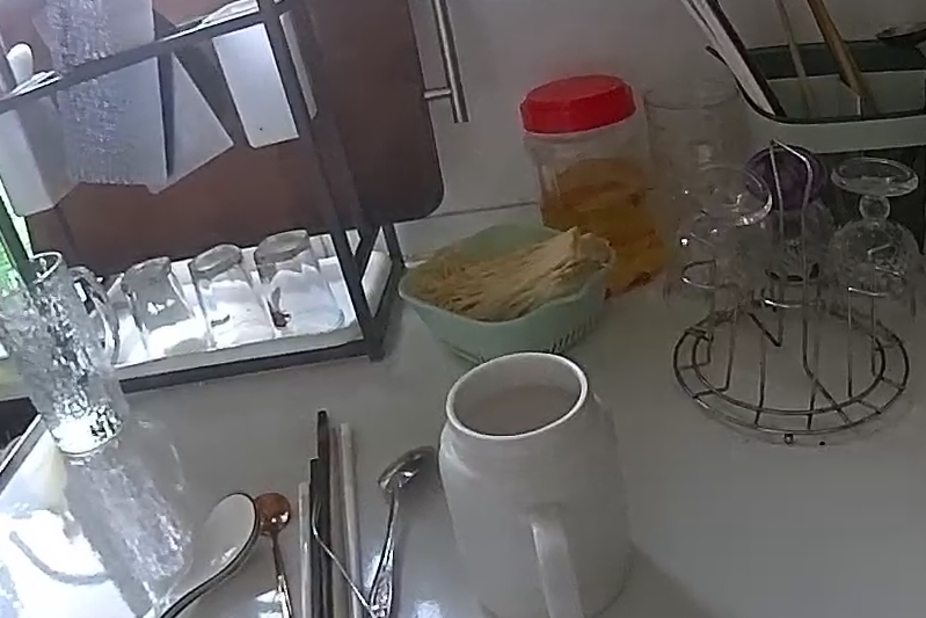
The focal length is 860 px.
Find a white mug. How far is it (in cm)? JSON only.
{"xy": [537, 486], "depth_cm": 37.2}
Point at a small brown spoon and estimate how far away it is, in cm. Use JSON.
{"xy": [278, 561], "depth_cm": 51.7}
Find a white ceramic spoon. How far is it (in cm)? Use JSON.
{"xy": [206, 567], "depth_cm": 52.1}
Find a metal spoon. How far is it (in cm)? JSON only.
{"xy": [405, 470], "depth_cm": 55.7}
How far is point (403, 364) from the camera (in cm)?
67.1
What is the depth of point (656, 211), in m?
0.663
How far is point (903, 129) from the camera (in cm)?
53.2
